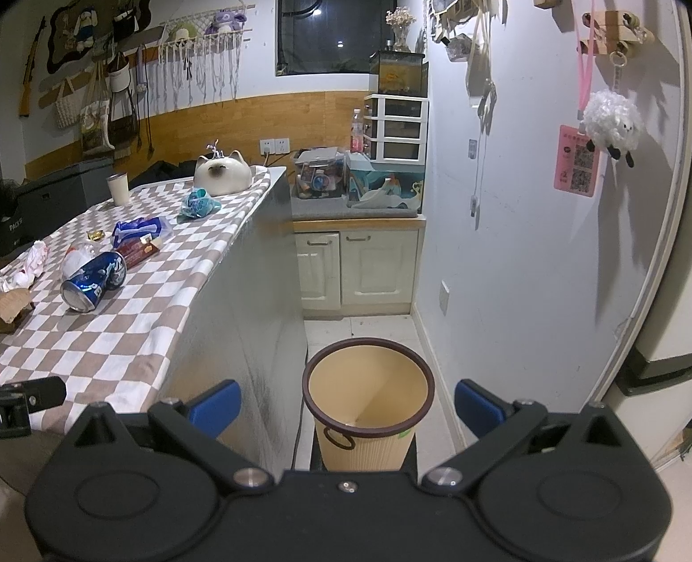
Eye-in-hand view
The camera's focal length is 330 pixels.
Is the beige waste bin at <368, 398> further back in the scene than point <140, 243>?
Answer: yep
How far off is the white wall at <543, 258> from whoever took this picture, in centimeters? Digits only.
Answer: 56.3
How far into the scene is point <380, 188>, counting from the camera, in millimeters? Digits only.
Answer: 1380
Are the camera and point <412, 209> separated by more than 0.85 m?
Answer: yep
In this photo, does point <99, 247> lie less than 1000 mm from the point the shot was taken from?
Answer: yep
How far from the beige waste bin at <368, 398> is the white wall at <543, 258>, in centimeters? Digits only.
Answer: 51.3
